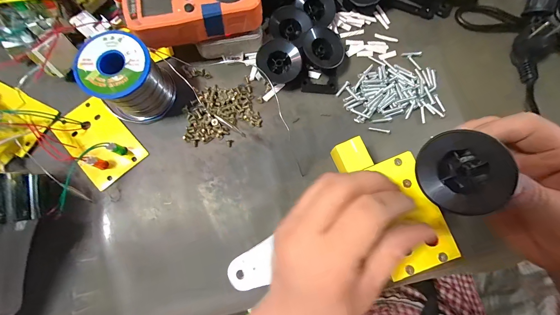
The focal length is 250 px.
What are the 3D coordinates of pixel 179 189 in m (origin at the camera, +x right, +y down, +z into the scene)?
(-0.105, 0.034, 0.259)

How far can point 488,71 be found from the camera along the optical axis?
0.303 m

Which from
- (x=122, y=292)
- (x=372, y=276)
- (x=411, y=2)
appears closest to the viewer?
(x=372, y=276)

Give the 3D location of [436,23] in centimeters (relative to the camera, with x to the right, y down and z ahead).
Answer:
(19.8, -16.9, 31.3)

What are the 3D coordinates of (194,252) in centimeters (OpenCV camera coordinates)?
(-8.3, 9.2, 24.0)

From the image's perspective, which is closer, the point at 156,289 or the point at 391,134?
the point at 156,289

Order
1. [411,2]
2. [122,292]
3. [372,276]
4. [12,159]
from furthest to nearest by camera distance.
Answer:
[411,2], [12,159], [122,292], [372,276]

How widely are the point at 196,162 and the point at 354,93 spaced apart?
192mm

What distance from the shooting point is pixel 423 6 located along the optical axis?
31.4cm

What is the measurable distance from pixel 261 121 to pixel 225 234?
0.125m

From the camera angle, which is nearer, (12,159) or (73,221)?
(73,221)

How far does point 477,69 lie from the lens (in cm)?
30.2

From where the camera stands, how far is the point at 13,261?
226mm

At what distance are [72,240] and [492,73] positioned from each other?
0.504m

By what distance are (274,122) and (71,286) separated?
260 mm

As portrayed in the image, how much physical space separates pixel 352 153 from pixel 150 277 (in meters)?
0.223

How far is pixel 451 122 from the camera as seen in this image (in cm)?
27.7

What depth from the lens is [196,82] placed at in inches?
11.26

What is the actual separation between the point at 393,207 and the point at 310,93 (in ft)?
0.602

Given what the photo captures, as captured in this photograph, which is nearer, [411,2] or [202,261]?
[202,261]

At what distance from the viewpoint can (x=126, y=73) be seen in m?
0.220

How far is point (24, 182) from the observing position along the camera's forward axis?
0.228 metres

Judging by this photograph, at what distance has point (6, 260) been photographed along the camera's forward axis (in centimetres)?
22.0
